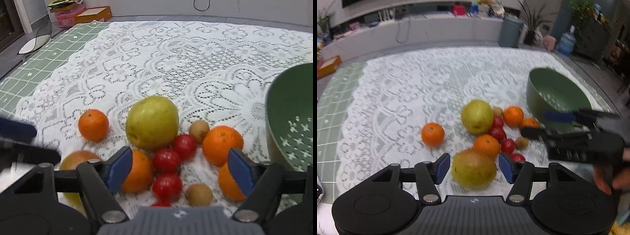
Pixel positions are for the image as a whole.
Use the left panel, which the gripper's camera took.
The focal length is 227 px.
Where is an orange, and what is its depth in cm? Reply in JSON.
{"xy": [137, 175], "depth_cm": 21.8}
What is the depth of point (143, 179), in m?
0.22
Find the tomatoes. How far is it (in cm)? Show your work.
Location: (166, 160)
Endpoints: (153, 162), (182, 159)
Size in the image = √((182 - 153)² + (162 - 159)²) = 29 px
Real size ≈ 3.2 cm
Distance from the camera = focal length × real size / size in the image = 227 × 3.2 / 29 = 25.0 cm
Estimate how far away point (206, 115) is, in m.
0.32
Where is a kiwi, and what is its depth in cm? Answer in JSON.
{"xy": [198, 194], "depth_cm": 20.4}
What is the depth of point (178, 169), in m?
0.24
